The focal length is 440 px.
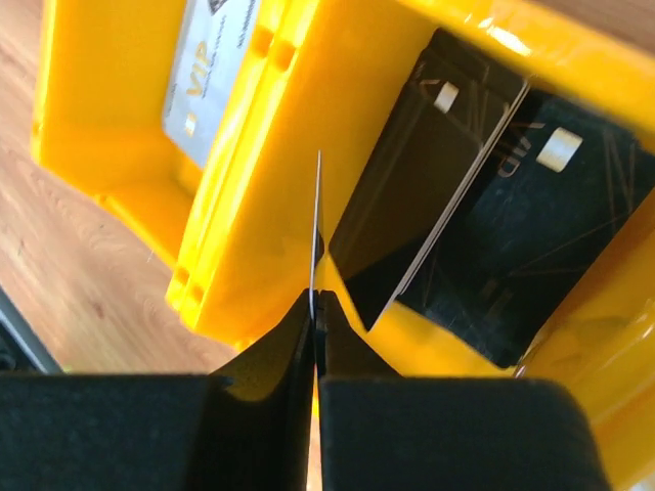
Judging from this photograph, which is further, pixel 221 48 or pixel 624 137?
pixel 221 48

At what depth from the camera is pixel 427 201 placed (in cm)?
15.1

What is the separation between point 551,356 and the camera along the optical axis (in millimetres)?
129

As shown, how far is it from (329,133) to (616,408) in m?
0.110

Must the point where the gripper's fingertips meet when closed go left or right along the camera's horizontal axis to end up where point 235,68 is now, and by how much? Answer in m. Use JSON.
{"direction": "left", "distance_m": 0.038}

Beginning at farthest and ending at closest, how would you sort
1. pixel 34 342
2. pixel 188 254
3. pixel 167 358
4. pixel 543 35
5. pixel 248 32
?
pixel 34 342, pixel 167 358, pixel 248 32, pixel 188 254, pixel 543 35

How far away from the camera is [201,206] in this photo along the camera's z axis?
0.150 m

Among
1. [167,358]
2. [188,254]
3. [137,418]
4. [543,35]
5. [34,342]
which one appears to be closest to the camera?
[137,418]

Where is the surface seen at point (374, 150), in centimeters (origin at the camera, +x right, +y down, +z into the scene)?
(1.8, -3.7, 17.4)

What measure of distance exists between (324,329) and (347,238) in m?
0.085

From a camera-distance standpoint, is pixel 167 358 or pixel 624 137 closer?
pixel 624 137

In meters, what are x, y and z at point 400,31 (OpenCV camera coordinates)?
(0.023, -0.068, 0.139)

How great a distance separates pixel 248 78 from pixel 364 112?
4.5 cm

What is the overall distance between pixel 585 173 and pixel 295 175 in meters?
0.092

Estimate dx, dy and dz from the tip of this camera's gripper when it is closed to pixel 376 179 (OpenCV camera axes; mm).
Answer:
(22, -45, 23)

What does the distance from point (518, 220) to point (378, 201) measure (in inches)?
2.05

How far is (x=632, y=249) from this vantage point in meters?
0.126

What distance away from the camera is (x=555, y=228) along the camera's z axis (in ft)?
0.459

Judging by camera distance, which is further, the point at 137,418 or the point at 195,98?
the point at 195,98

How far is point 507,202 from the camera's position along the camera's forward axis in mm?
147

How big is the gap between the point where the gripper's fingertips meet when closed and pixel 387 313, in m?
0.065

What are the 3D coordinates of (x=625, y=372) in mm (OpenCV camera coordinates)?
(62, 26, 89)

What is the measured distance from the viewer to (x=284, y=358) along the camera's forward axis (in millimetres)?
87

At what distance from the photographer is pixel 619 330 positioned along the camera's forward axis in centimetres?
9.2

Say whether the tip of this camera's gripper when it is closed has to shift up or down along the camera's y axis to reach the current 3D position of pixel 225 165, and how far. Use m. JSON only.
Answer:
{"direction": "up", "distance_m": 0.044}

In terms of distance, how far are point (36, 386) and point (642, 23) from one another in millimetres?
174

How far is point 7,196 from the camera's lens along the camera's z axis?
16.69 inches
